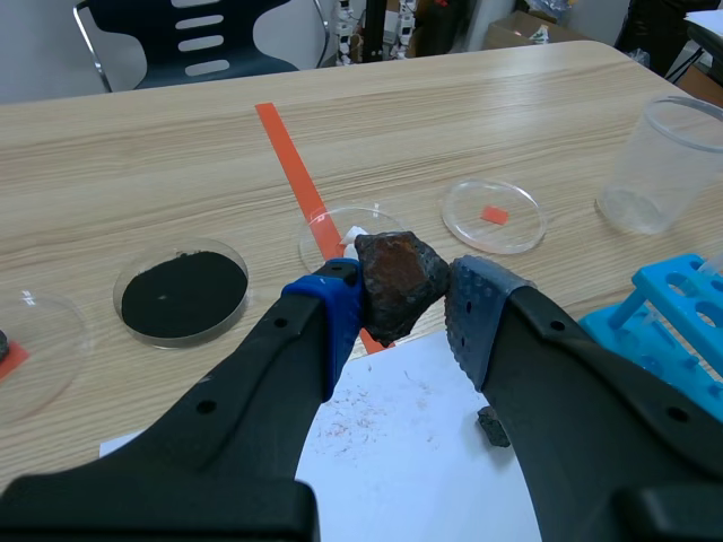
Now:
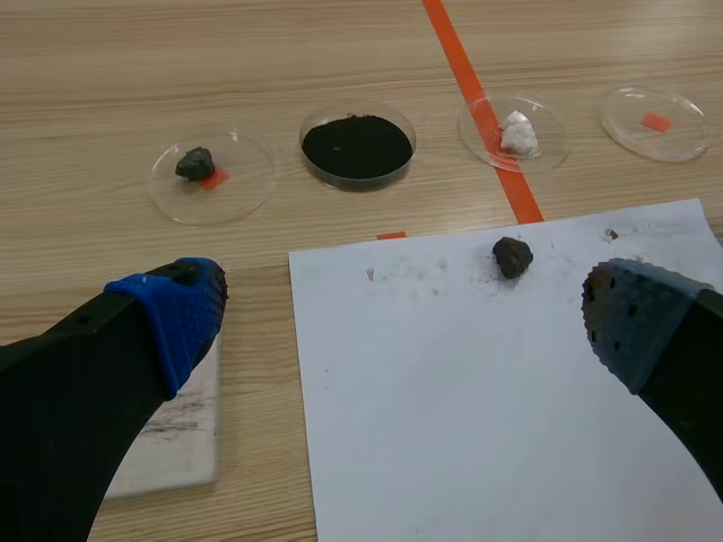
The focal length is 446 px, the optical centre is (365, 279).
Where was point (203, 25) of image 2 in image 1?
[11, 168]
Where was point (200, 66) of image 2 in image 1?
[3, 217]
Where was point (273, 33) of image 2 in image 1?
[95, 168]
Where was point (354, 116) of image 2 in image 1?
[184, 255]
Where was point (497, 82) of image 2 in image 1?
[338, 194]
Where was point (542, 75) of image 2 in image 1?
[383, 179]
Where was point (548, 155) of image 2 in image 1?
hidden
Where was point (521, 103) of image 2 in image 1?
[363, 213]
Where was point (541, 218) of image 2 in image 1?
[392, 343]
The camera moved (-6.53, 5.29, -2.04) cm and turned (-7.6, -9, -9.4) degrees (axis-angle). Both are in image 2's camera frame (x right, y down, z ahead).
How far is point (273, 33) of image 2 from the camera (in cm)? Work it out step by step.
Same point in image 1: (95, 168)
Lens distortion: small
With the camera's turn undone = (95, 168) rotated by (7.6, 9, 9.4) degrees = (198, 77)
Parallax in x = 198 - 273 = -75 px
Pixels from centre = 198 - 365 = -167 px
Depth = (focal length * move right - pixels from centre * move ahead) / parallax = (446 * (-6.53) - (-167) * (-2.04)) / (-75) = (-2912.38 - 340.68) / (-75) = -3253.06 / (-75) = 43.4 cm
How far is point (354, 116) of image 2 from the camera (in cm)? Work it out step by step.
Same point in image 1: (184, 255)
Lens distortion: small
With the camera's turn undone = (184, 255) rotated by (7.6, 9, 9.4) degrees = (269, 175)
Parallax in x = 269 - 354 = -85 px
Pixels from centre = 269 - 365 = -96 px
Depth = (focal length * move right - pixels from centre * move ahead) / parallax = (446 * (-6.53) - (-96) * (-2.04)) / (-85) = (-2912.38 - 195.84) / (-85) = -3108.22 / (-85) = 36.6 cm
